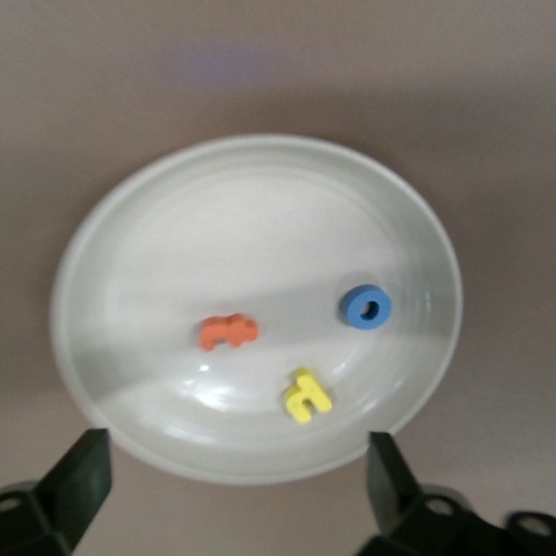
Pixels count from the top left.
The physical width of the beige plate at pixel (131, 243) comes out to 20 cm.
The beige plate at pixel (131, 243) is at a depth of 21 cm.
